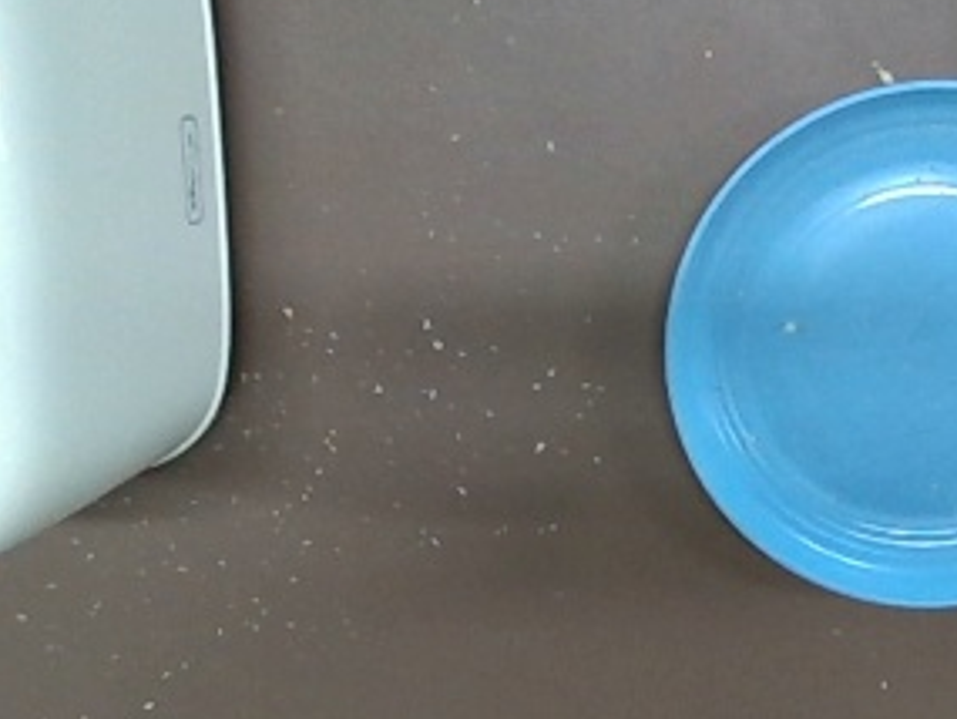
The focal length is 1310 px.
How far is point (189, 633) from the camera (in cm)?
53.2
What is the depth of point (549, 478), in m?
0.518
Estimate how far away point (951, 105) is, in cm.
47.1
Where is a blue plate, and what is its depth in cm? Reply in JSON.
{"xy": [941, 314], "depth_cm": 49.7}
